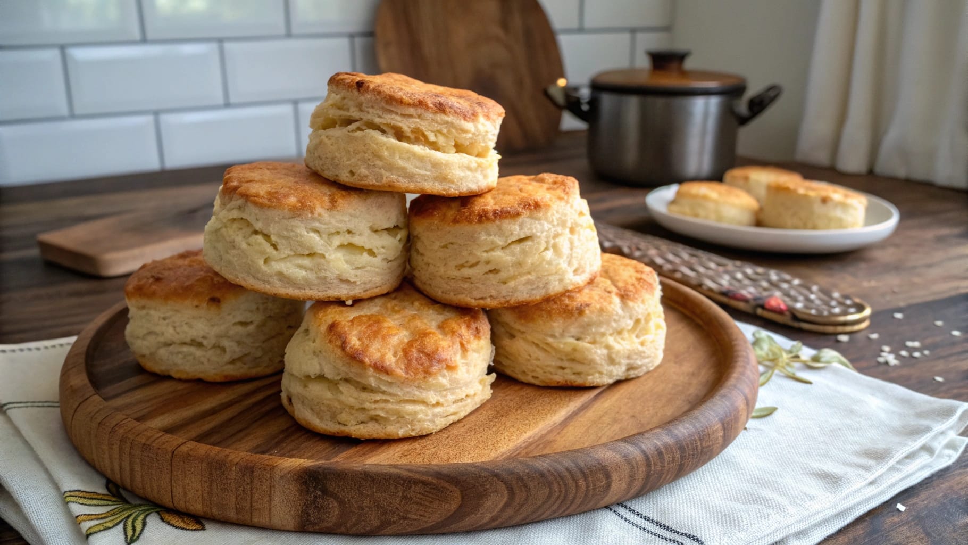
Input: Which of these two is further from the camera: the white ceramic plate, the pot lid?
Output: The pot lid.
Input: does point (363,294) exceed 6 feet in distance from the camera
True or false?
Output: False.
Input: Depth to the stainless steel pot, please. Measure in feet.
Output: 4.0 feet.
